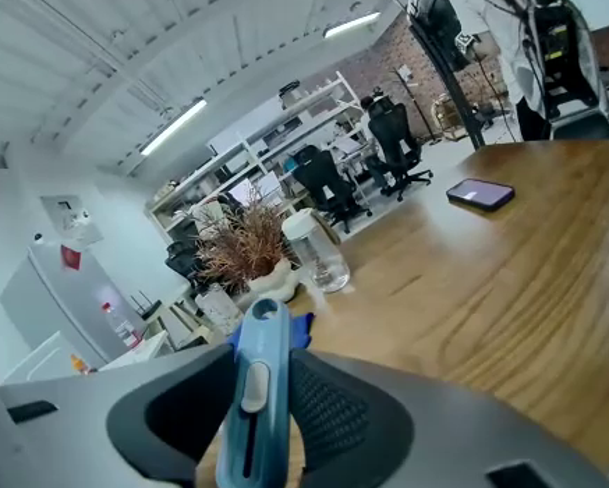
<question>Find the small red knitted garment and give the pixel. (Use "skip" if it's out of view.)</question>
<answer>skip</answer>
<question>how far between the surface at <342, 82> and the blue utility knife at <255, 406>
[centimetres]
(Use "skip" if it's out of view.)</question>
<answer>379 cm</answer>
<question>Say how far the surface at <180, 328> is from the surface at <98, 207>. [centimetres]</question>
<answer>169 cm</answer>
